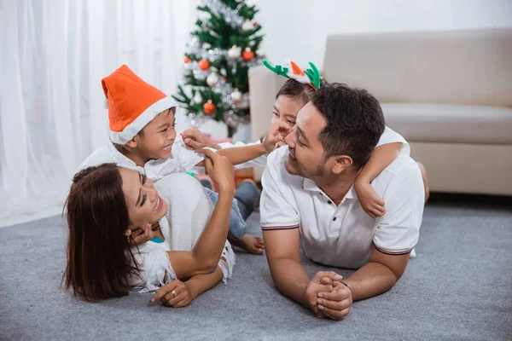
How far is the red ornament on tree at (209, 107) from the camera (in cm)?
348.4
